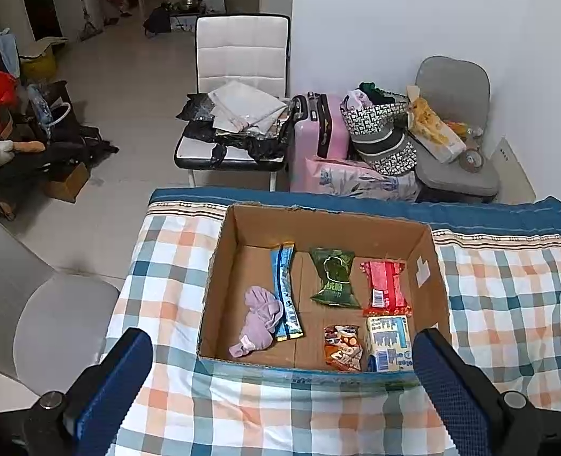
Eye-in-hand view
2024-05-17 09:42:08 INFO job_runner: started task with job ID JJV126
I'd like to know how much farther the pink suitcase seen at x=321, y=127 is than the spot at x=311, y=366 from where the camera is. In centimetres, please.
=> 76.6 centimetres
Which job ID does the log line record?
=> JJV126
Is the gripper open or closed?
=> It is open
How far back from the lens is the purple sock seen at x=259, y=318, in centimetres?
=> 45.6 centimetres
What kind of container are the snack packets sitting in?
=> An open cardboard box
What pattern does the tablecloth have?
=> It has a checked pattern in blue, orange and white.
